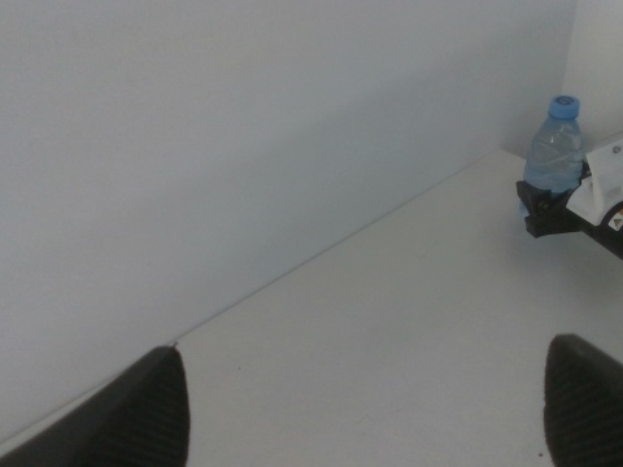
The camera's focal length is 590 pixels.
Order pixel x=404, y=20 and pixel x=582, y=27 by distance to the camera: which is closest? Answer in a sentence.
Of pixel x=404, y=20 and pixel x=582, y=27, nearest the camera position is pixel x=404, y=20.

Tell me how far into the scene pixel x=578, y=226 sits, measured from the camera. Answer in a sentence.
From the look of it, pixel x=578, y=226 is 0.654 m from the camera.

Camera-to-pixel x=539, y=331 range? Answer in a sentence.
The camera is separated from pixel x=539, y=331 by 0.620 m.

